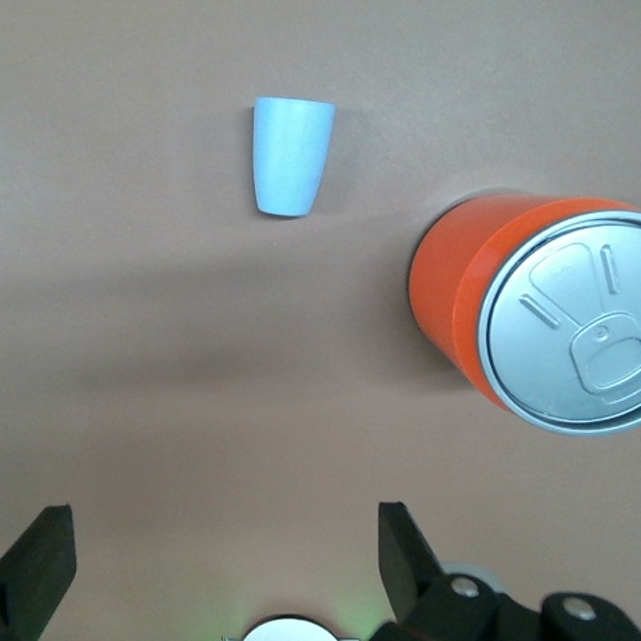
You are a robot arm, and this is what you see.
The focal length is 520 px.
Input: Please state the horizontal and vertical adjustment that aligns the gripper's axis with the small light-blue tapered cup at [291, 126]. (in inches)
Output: 1.7 in right, 8.0 in up
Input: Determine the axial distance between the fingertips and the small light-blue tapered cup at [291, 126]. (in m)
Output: roughly 0.341 m
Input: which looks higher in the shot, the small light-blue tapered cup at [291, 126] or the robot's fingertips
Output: the small light-blue tapered cup at [291, 126]
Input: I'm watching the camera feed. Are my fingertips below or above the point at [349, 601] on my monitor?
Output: above
